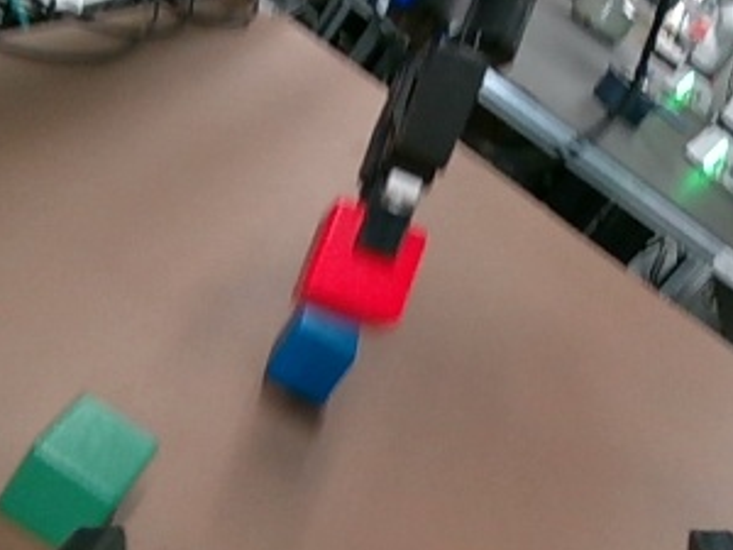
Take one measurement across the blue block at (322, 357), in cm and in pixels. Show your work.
Actual size ≈ 5.4 cm
Opposite edges: (281, 337), (347, 370)
Size in pixels = √((347 − 281)² + (370 − 337)²) = 74 px
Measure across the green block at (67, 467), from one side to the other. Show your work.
Actual size ≈ 5.1 cm
Opposite edges: (33, 445), (118, 502)
Size in pixels = √((118 − 33)² + (502 − 445)²) = 102 px
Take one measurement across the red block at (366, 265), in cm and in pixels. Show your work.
Actual size ≈ 7.2 cm
Opposite edges: (313, 247), (412, 282)
Size in pixels = √((412 − 313)² + (282 − 247)²) = 105 px
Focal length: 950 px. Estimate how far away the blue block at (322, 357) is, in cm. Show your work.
Depth = focal length × actual size ÷ size in pixels = 950 × 5.4 ÷ 74 = 69.3 cm
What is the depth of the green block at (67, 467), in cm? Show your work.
Depth = focal length × actual size ÷ size in pixels = 950 × 5.1 ÷ 102 = 47.5 cm
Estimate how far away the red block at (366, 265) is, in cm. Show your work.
Depth = focal length × actual size ÷ size in pixels = 950 × 7.2 ÷ 105 = 65.1 cm
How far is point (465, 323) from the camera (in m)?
0.977
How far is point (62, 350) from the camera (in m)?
0.595
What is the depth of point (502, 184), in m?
1.454
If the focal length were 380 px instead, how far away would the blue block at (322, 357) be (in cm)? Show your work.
Depth = focal length × actual size ÷ size in pixels = 380 × 5.4 ÷ 74 = 27.7 cm
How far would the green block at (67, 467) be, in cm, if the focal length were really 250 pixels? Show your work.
Depth = focal length × actual size ÷ size in pixels = 250 × 5.1 ÷ 102 = 12.5 cm
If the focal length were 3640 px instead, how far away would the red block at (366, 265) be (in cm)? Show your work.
Depth = focal length × actual size ÷ size in pixels = 3640 × 7.2 ÷ 105 = 249.6 cm
